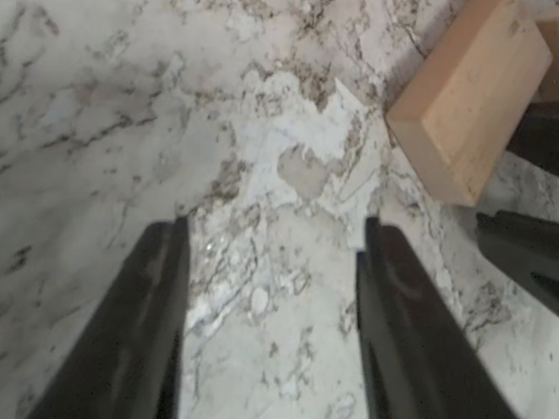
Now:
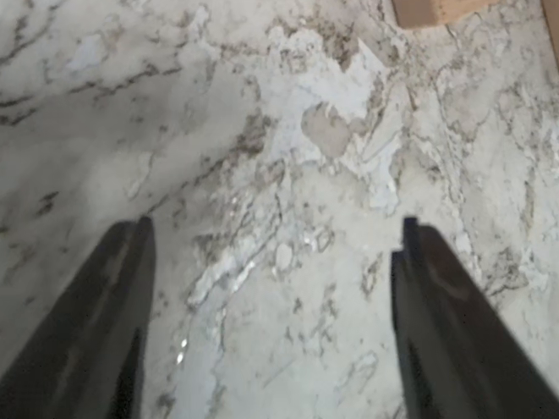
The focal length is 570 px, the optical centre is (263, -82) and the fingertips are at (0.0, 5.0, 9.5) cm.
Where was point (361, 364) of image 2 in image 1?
[339, 406]
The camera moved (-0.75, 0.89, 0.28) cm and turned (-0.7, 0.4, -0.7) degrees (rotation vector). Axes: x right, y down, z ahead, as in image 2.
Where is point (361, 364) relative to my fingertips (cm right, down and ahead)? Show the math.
Same point in image 1: (339, 406)
Lens distortion: small
With the camera's turn undone = (339, 406) rotated by (0.7, -0.4, 0.7) degrees = (328, 394)
Parallax in x = 328 − 361 = -33 px
Pixels from centre = 328 − 263 = 65 px
Depth = (focal length × move right − pixels from centre × move ahead) / parallax = (570 × (-0.75) − 65 × 0.28) / (-33) = (-427.5 − 18.2) / (-33) = -445.7 / (-33) = 13.5 cm
Right of the camera ≈ 2.3 cm
Down from the camera ≈ 9.9 cm
Offset = (right, down, depth) − fingertips = (2.3, 9.9, 13.5) − (0.0, 5.0, 9.5) = (2.3, 4.9, 4.0) cm
Between the fingers? no
